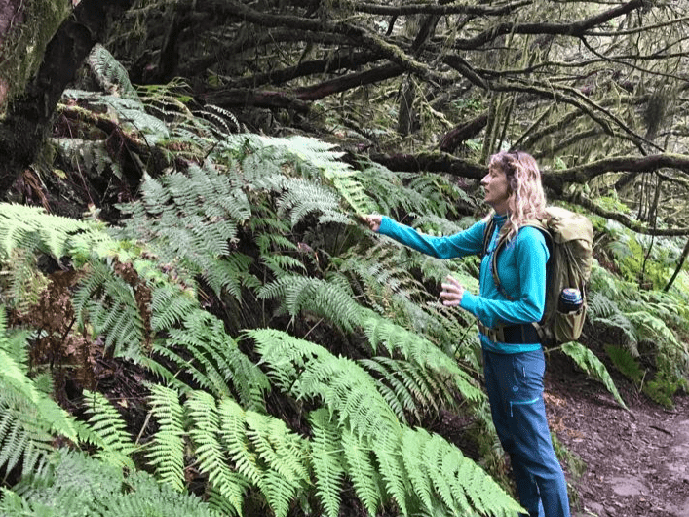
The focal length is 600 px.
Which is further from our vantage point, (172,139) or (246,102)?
(246,102)

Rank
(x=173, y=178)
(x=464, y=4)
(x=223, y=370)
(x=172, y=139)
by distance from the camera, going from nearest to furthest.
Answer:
(x=223, y=370) → (x=173, y=178) → (x=172, y=139) → (x=464, y=4)

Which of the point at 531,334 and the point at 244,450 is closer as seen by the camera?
the point at 244,450

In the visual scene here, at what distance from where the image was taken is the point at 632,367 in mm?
6982

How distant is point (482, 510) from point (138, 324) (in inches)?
60.6

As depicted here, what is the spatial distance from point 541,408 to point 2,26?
127 inches

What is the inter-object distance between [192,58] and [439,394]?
174 inches

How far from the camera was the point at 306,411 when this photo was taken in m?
3.07

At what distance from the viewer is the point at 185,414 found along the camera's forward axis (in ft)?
7.21

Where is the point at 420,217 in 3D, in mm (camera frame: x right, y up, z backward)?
(641, 346, -4959)

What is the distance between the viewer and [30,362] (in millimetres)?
2083

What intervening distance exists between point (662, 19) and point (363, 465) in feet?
21.0

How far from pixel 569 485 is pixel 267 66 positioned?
17.1 feet

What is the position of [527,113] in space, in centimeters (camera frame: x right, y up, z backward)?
(293, 231, -932)

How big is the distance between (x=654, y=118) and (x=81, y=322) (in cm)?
678

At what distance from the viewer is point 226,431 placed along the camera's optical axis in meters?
2.18

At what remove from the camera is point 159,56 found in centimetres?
585

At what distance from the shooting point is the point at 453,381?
344cm

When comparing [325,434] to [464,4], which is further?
[464,4]

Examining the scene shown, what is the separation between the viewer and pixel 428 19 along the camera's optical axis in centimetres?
547

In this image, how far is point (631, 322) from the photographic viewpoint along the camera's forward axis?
705cm

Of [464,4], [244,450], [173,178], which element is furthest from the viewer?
[464,4]

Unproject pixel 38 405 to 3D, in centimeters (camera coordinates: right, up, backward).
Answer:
(-83, -40, -170)
